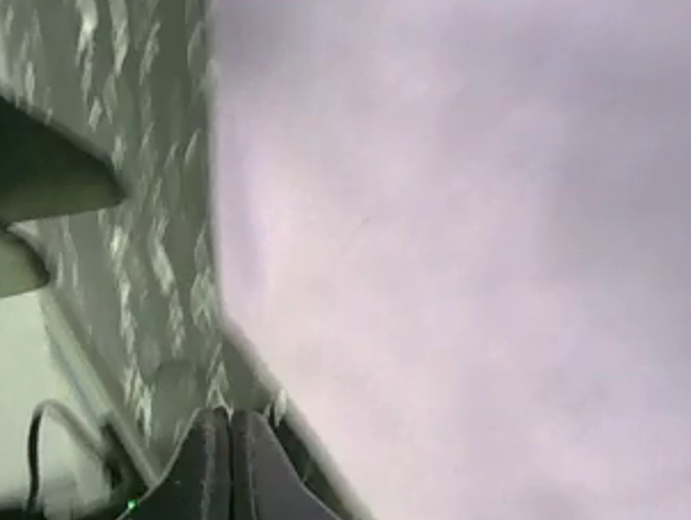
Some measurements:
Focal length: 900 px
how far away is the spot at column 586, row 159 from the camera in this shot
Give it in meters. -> 0.177 meters.
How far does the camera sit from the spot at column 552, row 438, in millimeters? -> 205 millimeters.
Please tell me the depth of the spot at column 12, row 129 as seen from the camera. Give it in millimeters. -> 245 millimeters.
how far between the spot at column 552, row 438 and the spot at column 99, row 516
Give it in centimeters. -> 48.2 centimeters.
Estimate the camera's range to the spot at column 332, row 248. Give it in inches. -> 10.8 inches.
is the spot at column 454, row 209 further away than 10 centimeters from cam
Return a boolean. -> True
